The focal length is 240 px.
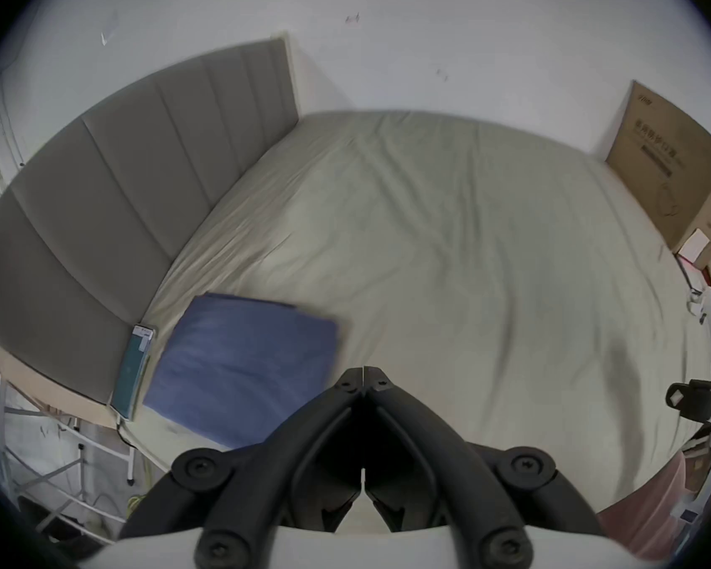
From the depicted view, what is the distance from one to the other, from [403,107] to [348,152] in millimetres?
484

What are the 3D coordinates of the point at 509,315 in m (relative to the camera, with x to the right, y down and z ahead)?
(0.212, 0.045, 0.284)

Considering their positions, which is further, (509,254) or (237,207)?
(237,207)

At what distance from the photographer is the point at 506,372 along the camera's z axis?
9.58 inches

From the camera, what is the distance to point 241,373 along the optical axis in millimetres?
237

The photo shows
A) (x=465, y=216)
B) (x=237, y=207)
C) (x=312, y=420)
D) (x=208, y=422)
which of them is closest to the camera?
(x=312, y=420)

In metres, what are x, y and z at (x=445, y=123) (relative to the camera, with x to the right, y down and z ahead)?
(0.312, -0.556, 0.660)

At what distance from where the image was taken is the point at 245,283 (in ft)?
1.124

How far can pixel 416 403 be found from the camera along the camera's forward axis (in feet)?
0.249

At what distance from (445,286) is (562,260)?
10.10 inches

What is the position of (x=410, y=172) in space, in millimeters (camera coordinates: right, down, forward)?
(120, -244, 474)

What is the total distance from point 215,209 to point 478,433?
61.6 centimetres

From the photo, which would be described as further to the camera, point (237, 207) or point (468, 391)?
point (237, 207)

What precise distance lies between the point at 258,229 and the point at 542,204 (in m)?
0.607

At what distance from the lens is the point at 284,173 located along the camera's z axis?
510mm

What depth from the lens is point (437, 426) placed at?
63mm

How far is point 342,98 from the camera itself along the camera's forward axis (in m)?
0.773

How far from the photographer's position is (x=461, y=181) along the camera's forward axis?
1.485 ft

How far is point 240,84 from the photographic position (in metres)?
0.433

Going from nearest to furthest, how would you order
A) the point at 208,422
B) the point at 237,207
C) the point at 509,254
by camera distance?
1. the point at 208,422
2. the point at 509,254
3. the point at 237,207

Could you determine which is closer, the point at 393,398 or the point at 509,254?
the point at 393,398

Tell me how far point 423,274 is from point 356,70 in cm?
87.2

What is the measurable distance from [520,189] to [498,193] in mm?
79
